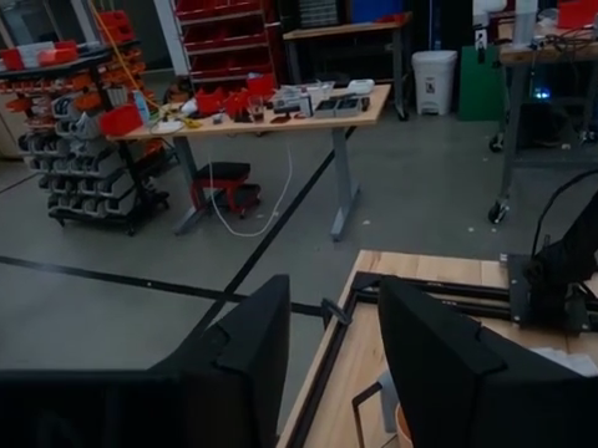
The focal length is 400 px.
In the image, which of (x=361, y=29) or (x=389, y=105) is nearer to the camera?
(x=361, y=29)

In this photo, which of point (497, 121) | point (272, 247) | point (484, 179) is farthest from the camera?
point (497, 121)

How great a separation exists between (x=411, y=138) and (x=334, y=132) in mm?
1794

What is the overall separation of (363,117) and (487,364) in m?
2.358

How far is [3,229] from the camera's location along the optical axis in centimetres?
374.2

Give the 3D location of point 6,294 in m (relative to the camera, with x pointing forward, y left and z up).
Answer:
(2.800, 2.027, -0.488)

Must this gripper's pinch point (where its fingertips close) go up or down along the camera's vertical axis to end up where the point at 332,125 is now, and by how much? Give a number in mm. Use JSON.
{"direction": "up", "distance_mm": 591}

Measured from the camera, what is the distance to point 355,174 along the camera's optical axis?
3587 millimetres

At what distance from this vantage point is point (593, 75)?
2.966 meters

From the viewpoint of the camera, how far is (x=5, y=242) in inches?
138.94

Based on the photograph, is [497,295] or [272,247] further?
[272,247]

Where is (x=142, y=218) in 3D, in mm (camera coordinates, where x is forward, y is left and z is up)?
(3398, 1309, 47)

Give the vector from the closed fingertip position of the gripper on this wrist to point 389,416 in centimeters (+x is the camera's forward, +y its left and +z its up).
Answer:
(39.4, -10.3, -22.3)

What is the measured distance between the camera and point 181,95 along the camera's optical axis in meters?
5.485

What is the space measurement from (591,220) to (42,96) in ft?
11.374

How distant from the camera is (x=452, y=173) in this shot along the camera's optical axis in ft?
10.860

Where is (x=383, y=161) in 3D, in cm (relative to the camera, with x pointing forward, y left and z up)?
(376.4, -78.8, 58.8)

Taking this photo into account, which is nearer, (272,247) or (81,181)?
(272,247)

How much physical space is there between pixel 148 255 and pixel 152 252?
5.1 centimetres

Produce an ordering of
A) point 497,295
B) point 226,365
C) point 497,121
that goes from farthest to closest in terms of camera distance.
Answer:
point 497,121
point 497,295
point 226,365

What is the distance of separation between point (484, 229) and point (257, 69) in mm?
3852

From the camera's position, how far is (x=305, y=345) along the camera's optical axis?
1963mm

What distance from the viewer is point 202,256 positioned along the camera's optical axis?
9.263 feet

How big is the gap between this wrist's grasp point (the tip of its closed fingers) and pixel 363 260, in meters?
0.911

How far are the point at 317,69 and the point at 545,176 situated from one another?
3.173 metres

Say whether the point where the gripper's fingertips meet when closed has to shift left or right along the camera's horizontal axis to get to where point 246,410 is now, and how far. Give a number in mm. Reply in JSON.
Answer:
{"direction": "left", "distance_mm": 19}

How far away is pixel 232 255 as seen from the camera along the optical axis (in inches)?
109.39
